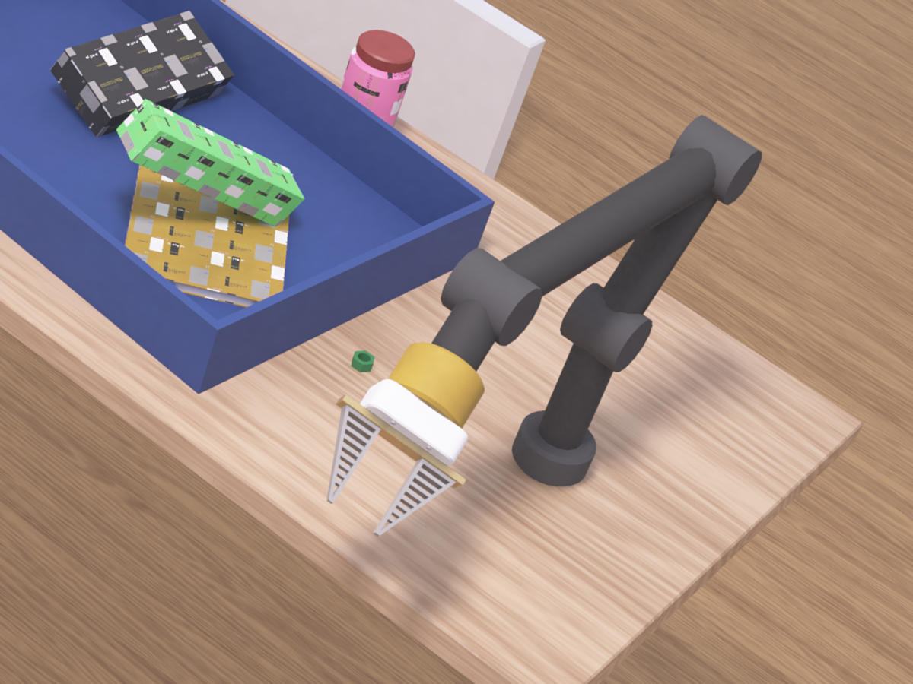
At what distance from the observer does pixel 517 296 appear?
5.694 ft

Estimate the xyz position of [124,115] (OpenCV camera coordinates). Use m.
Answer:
(-0.331, -0.226, 2.208)

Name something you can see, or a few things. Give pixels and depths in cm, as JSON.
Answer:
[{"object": "nut", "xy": [362, 361], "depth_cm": 205.2}]

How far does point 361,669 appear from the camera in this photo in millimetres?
2907

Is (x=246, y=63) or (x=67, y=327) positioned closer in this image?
(x=67, y=327)

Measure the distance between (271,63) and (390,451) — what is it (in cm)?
53.6

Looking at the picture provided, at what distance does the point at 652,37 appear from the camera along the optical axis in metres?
4.53

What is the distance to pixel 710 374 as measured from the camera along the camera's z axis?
7.281 ft

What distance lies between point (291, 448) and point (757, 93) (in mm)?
2704

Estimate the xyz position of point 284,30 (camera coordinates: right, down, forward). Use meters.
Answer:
(-0.310, -0.561, 3.992)

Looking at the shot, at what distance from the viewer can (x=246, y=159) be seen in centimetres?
211.4

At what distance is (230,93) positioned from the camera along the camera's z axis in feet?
7.72

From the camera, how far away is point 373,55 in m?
2.27

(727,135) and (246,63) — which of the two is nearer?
(727,135)

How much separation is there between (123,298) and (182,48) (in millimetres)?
409

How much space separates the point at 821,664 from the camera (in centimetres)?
318.3

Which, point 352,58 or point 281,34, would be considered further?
point 281,34

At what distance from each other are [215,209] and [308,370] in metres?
0.23
